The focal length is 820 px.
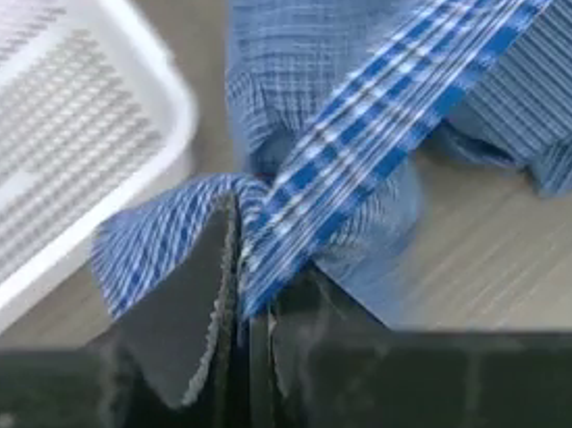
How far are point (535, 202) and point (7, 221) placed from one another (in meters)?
0.398

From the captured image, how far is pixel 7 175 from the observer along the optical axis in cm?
65.7

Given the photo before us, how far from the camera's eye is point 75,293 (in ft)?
2.026

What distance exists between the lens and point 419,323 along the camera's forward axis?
0.541 meters

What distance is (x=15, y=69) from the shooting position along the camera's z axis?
681mm

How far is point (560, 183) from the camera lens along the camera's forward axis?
52.6cm

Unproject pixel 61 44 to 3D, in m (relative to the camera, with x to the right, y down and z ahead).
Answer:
(-0.190, -0.143, 0.675)

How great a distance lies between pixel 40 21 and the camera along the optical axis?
67.4cm

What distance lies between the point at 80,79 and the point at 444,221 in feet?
1.037

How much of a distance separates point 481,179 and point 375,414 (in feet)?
1.748

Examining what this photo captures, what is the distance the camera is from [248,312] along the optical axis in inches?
3.69

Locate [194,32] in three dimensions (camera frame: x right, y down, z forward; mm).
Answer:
(-74, -147, 649)

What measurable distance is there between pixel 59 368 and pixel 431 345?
16 millimetres

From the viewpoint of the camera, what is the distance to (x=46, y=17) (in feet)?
2.209

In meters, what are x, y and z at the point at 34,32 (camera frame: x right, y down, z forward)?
(-0.214, -0.154, 0.677)

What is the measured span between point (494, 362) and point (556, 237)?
52.0 centimetres

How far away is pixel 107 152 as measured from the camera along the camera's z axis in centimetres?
63.5

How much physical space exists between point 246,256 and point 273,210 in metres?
0.017
